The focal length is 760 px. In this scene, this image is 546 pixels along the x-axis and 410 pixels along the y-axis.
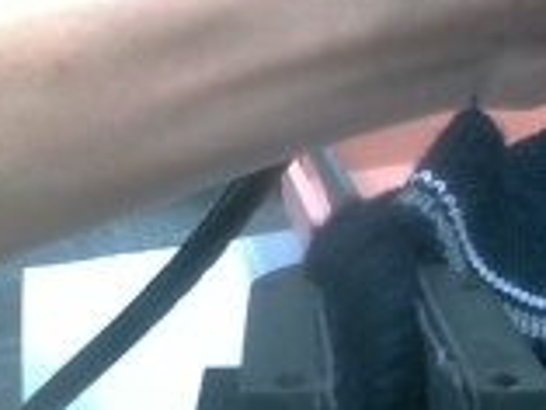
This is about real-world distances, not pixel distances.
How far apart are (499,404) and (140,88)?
0.099 m

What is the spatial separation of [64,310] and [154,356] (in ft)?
0.169

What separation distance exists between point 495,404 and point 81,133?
0.103 metres

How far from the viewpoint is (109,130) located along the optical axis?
152 millimetres

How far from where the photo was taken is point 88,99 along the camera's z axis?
0.489 feet

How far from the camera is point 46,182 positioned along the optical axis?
154 millimetres

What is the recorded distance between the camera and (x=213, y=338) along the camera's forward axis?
1.058 feet

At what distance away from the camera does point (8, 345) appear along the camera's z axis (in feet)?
4.203

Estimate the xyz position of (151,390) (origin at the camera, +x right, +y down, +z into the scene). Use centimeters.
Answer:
(-4.9, 7.5, 29.9)

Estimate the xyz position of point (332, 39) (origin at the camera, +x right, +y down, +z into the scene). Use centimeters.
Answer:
(1.2, -3.2, 15.2)

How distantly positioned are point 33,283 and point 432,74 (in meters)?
0.244

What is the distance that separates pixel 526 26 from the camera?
0.159m

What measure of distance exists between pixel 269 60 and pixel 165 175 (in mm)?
32

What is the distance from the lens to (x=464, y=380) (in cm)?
7.7

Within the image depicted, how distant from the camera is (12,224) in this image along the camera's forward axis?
6.27 inches

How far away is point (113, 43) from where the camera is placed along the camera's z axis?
0.147 m

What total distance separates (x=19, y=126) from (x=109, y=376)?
0.586 ft

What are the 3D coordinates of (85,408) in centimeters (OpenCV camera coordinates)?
(-7.4, 8.0, 29.2)
